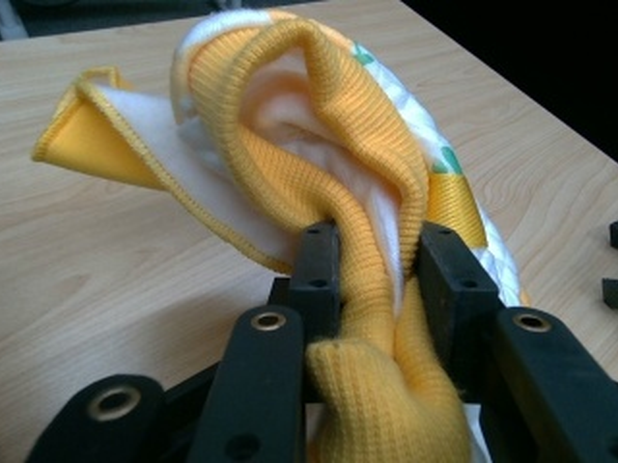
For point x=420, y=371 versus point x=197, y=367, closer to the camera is point x=420, y=371.
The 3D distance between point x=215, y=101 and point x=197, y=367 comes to 16.0 cm.
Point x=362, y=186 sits 10.6 cm from the camera.
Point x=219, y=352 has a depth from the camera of 22.3 cm.
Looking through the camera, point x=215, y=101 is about 9.5 cm away.
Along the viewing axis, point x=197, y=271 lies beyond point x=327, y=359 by 18.1 cm.
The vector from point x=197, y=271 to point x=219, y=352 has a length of 5.1 cm.
